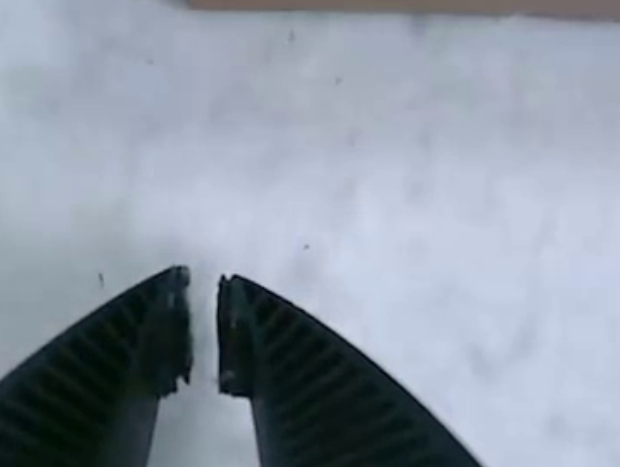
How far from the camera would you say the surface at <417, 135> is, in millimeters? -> 148 millimeters.
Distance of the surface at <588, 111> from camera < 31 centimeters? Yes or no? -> Yes.
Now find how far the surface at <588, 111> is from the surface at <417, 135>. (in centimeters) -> 3.2 centimeters.
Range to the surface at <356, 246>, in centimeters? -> 14.3 centimeters.
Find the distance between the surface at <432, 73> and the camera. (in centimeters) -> 14.9 centimeters.
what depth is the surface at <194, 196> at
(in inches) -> 5.7 inches.
